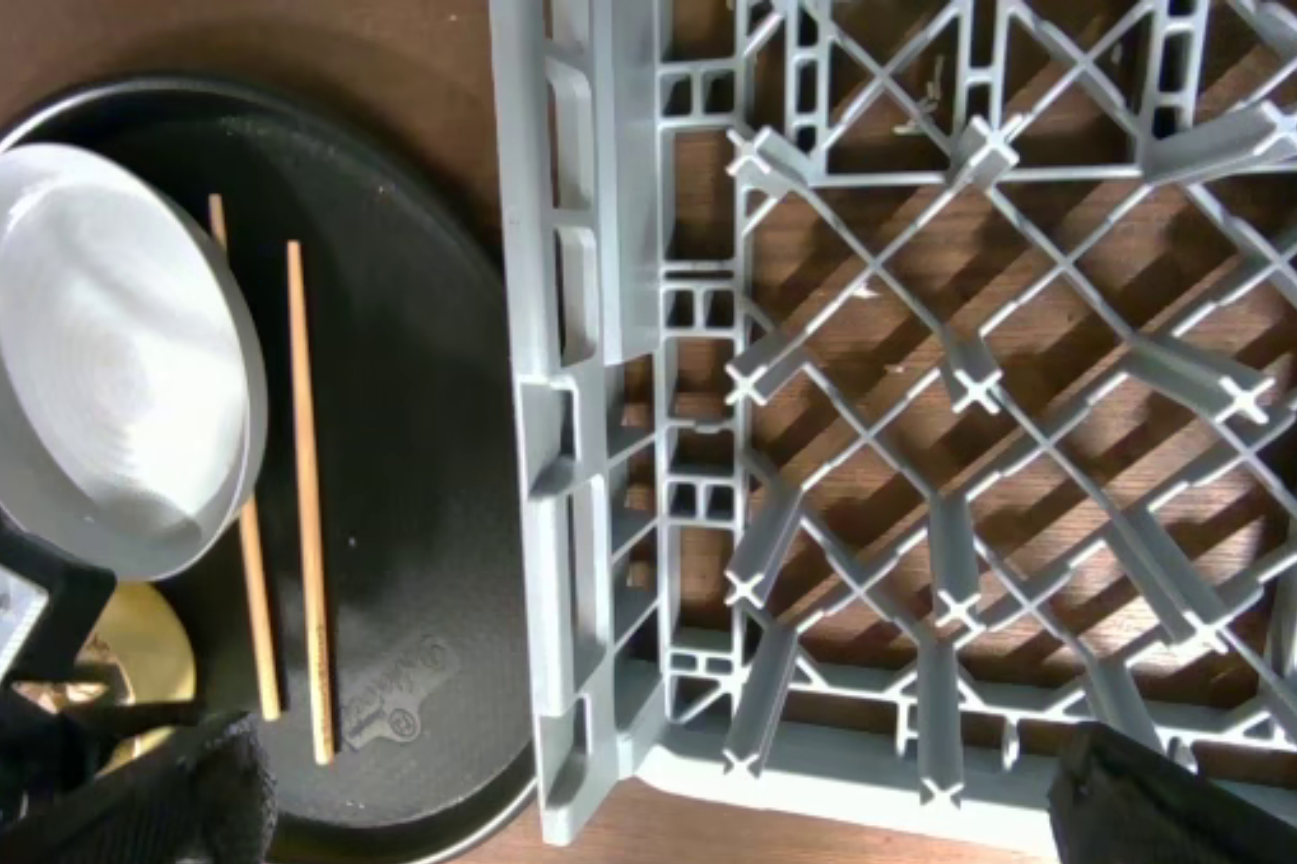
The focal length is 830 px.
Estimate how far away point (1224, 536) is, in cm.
26.6
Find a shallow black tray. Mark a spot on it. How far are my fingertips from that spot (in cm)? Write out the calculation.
Where the fingertips would meet: at (655, 760), depth ≈ 9.5 cm
Shallow black tray: at (414, 793), depth ≈ 39.0 cm
Forward = object depth - fingertip depth = 39.0 - 9.5 = 29.5 cm
Right of the fingertips ≈ -11.5 cm
Down from the fingertips ≈ 12.5 cm
Total distance = √(forward² + right² + down²) = √(29.5² + (-11.5)² + 12.5²) = 34.0 cm
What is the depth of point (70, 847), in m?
0.064
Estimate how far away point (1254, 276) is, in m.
0.226
